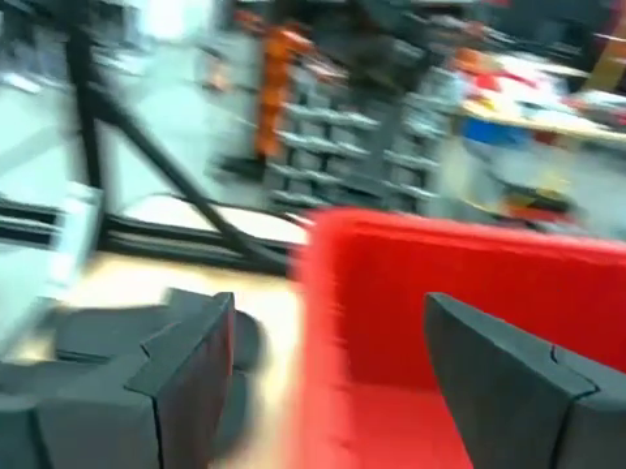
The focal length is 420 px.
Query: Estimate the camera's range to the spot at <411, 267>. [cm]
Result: The camera is 39.0 cm from the spot at <411, 267>.
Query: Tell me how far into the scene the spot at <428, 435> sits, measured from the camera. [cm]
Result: It's 41.7 cm away.
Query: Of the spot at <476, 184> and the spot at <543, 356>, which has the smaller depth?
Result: The spot at <543, 356> is the nearer one.
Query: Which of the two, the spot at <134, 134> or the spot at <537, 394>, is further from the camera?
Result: The farther one is the spot at <134, 134>.
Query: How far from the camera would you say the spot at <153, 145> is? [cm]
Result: Estimated at 52.2 cm.
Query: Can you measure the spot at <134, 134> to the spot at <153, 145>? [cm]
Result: Approximately 2.5 cm.
